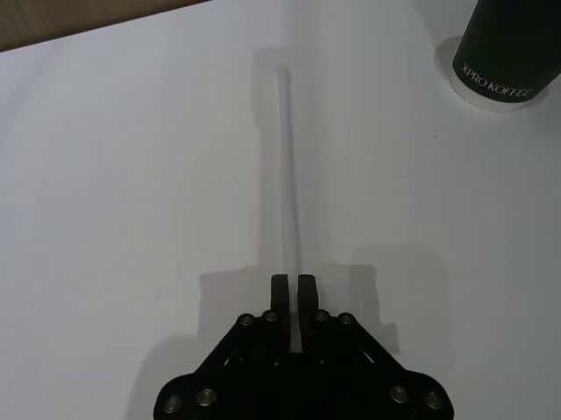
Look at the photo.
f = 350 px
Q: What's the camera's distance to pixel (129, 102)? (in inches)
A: 9.5 inches.
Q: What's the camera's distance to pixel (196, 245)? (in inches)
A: 7.5 inches.
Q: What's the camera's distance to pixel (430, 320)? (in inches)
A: 7.1 inches.
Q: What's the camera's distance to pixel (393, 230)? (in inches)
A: 8.1 inches.
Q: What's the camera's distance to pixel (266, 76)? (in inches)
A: 10.5 inches.
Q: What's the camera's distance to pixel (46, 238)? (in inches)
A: 7.3 inches.
